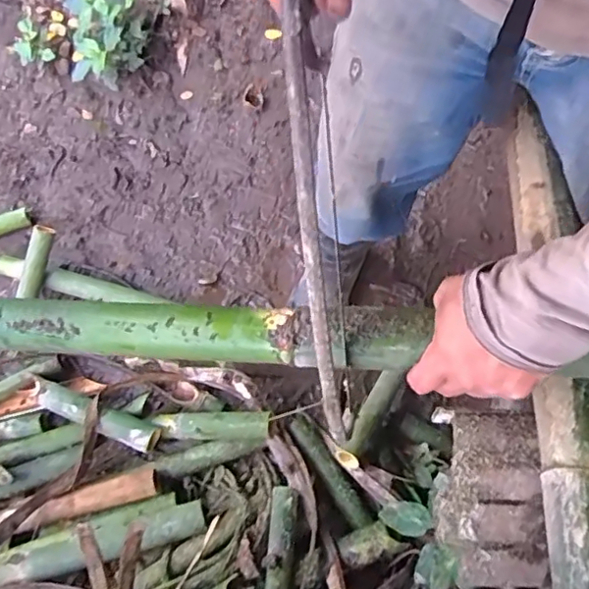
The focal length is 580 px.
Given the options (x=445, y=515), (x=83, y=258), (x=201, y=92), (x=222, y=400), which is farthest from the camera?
(x=201, y=92)

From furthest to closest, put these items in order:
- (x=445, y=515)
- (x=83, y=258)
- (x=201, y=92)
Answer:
(x=201, y=92)
(x=83, y=258)
(x=445, y=515)

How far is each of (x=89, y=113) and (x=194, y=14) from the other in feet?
1.090

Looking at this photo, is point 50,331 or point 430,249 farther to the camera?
point 430,249

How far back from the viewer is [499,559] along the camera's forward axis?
0.478 m

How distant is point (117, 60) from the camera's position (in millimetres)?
1238

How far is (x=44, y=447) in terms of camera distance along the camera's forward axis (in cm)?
97.2

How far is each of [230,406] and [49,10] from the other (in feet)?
3.127

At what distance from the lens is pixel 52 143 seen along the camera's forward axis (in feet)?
4.038

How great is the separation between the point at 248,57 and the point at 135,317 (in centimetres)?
96.3

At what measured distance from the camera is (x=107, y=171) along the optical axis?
1.234 m

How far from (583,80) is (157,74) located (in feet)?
3.378

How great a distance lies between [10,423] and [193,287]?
1.323 ft

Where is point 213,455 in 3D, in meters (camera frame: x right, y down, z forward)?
(-0.136, 0.269, 0.976)

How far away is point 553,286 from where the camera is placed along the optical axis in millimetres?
379

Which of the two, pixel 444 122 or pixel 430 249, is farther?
pixel 430 249

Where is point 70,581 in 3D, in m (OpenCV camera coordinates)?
(-0.332, 0.425, 0.862)

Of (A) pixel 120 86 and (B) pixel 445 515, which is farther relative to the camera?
(A) pixel 120 86

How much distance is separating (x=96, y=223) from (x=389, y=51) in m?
0.830

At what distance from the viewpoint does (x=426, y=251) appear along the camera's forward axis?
1189mm

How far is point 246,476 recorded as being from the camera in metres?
0.990

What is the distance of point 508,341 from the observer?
0.409m

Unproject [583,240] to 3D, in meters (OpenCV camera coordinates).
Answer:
(0.181, -0.034, 0.365)
